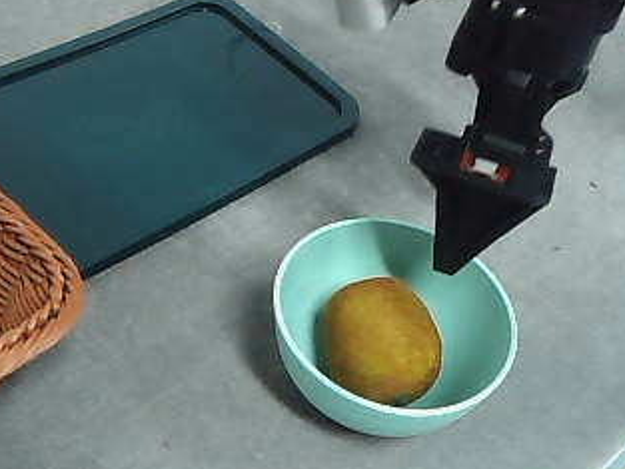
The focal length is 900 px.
<question>Using depth, how far is the flat dark plate seen at [130, 124] from the spot at [488, 120] in millimeters?</question>
<answer>239 millimetres</answer>
<question>Give the range difference of the flat dark plate seen at [130, 124] relative to the spot at [512, 412]. Answer in millimeters.</question>
<answer>87 millimetres</answer>
<question>How far is the spot at [284, 52] from where the picture was taken in millimeters?</question>
<answer>638 millimetres</answer>
<question>How far does the camera sit from the spot at [488, 120] in millimeters?</question>
<answer>421 millimetres</answer>
<question>Give the depth of the spot at [80, 132] relative to the camera. Answer in millimeters.</question>
<answer>550 millimetres</answer>
